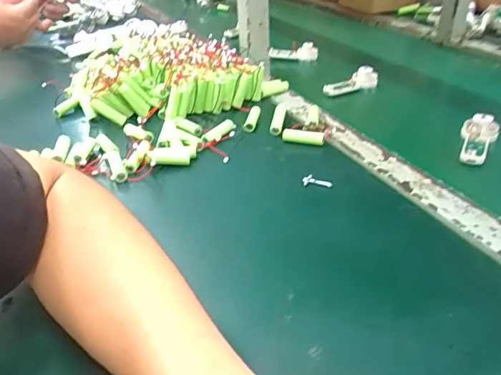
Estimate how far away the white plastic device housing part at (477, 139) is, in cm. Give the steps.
Opposite edges: (478, 112), (478, 165)
Actual size ≈ 6.2 cm
Size in pixels = 165 - 112 = 53 px
Focal length ≈ 430 px
Distance = focal length * actual size / size in pixels = 430 * 6.2 / 53 = 50.3 cm
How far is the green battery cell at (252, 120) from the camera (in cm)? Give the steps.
Opposite edges: (258, 106), (246, 132)
Actual size ≈ 3.8 cm
Size in pixels = sqrt((258 - 246)^2 + (132 - 106)^2) = 29 px
Distance = focal length * actual size / size in pixels = 430 * 3.8 / 29 = 56.3 cm
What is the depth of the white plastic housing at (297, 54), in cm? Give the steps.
Opposite edges: (268, 51), (318, 51)
Actual size ≈ 9.7 cm
Size in pixels = 318 - 268 = 50 px
Distance = focal length * actual size / size in pixels = 430 * 9.7 / 50 = 83.4 cm
